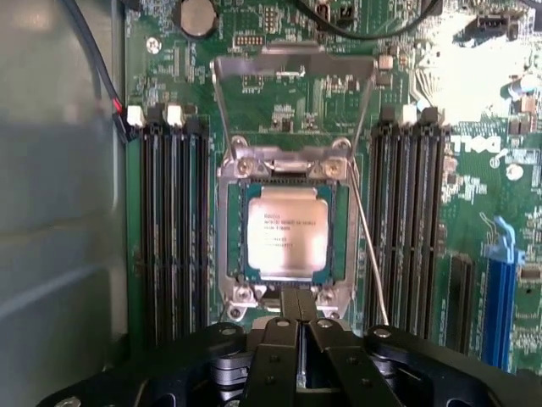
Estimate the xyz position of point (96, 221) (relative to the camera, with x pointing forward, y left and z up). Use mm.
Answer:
(165, 87, -7)

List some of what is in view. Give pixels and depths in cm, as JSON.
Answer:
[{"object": "cpu", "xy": [286, 234], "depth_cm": 17.9}, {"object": "socket", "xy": [230, 253], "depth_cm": 18.8}]

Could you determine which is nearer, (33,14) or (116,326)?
(33,14)

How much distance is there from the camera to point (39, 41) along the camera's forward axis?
4.84 inches

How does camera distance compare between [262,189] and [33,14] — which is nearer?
[33,14]

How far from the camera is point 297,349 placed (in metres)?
0.094

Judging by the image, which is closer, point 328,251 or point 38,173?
point 38,173

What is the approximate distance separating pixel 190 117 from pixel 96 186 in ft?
0.188

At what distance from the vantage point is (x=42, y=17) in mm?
125

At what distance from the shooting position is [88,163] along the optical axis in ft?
0.516

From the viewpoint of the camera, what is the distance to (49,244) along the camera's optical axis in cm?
13.2

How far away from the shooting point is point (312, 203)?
177 millimetres

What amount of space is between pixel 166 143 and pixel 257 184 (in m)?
0.055

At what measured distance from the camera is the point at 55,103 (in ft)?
0.435

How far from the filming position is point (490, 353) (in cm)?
18.1

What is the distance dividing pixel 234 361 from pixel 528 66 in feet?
0.667

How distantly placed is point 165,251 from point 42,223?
7.0 centimetres

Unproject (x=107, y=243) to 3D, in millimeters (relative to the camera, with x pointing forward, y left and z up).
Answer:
(176, 87, -19)
